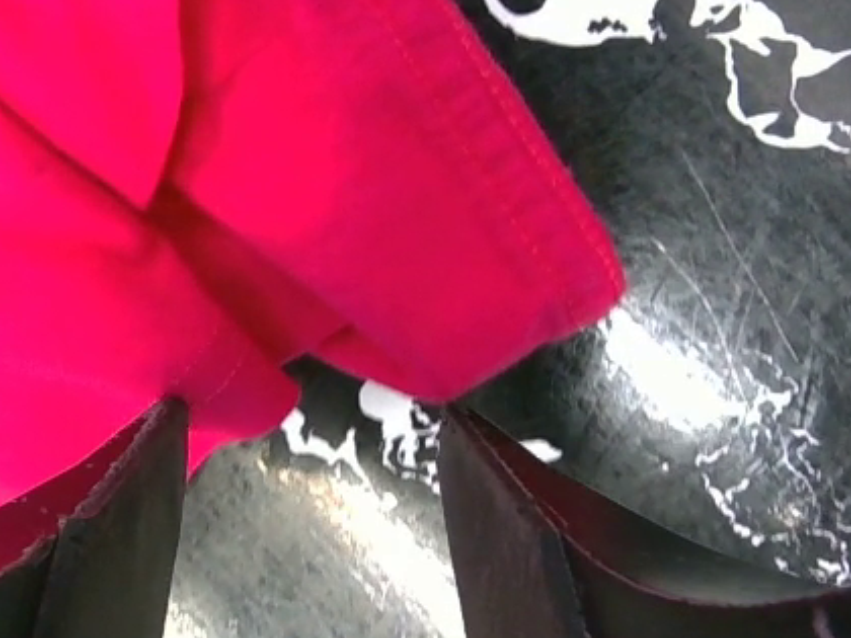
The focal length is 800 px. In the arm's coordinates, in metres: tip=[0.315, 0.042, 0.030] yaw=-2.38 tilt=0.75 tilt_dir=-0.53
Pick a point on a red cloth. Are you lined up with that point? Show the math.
Red cloth: pixel (63, 128)
Going straight down, the gripper lands at: (334, 396)
Error right in the picture: about -0.033 m
Error up in the picture: about 0.054 m
Picture right, in the arm's axes = (cos(yaw), sin(yaw)) = (cos(-2.38), sin(-2.38)) = (-0.724, -0.690)
Picture up, in the arm's axes = (-sin(yaw), cos(yaw)) = (0.690, -0.724)
Move = error right * picture right + error up * picture up = -0.033 * (-0.724, -0.690) + 0.054 * (0.690, -0.724) = (0.061, -0.016) m
New position = tip + move = (0.315, 0.042) + (0.061, -0.016) = (0.376, 0.026) m
Distance to move = sqrt(0.061^2 + (-0.016)^2) = 0.063 m
Lined up (within 0.02 m)? 0.063 >= 0.02, so no
